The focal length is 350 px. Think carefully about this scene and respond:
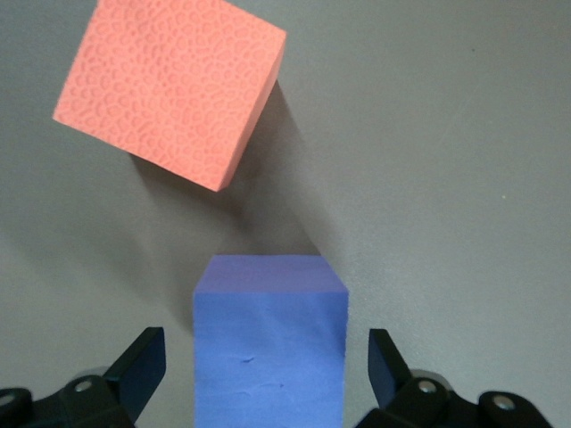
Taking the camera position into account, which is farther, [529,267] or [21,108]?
[529,267]

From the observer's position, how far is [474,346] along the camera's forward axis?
209mm

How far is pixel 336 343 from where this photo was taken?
0.447ft

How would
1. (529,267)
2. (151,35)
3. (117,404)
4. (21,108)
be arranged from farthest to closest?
(529,267) → (21,108) → (151,35) → (117,404)

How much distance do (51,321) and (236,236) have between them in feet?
0.361

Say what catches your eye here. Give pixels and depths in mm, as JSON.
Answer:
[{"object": "purple block", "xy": [268, 343], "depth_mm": 134}, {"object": "orange cube", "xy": [169, 87], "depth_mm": 115}]

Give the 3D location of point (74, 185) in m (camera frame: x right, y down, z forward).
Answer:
(-0.110, -0.016, 0.176)

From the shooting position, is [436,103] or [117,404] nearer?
[117,404]

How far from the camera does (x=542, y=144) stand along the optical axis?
0.195 metres

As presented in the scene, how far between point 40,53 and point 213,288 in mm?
145

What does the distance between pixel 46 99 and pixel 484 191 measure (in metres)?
0.236

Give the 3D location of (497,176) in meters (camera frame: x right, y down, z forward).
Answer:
(0.119, -0.024, 0.195)

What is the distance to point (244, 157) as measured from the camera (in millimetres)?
181

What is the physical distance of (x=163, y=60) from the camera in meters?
0.114

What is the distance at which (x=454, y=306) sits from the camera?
204 mm

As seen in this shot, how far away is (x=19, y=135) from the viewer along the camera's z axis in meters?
0.171

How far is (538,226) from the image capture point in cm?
20.1

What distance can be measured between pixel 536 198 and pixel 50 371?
291 mm
